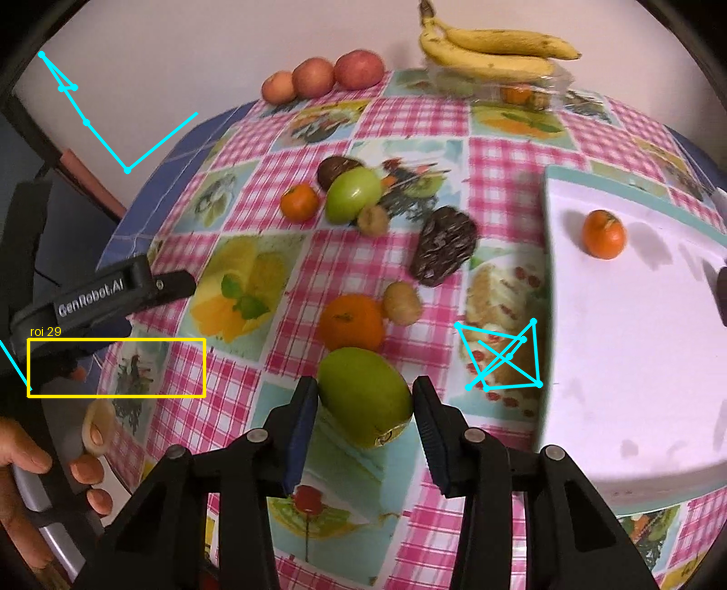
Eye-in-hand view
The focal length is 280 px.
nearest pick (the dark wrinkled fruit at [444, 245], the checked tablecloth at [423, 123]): dark wrinkled fruit
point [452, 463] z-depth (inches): 3
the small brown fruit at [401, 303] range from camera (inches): 6
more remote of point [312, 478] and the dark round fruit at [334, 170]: dark round fruit at [334, 170]
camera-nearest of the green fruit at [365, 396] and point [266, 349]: green fruit at [365, 396]
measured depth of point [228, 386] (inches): 8
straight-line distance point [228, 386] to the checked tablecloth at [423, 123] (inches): 13
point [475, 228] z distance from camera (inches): 6
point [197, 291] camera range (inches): 10
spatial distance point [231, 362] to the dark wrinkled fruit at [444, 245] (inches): 7
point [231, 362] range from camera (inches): 8
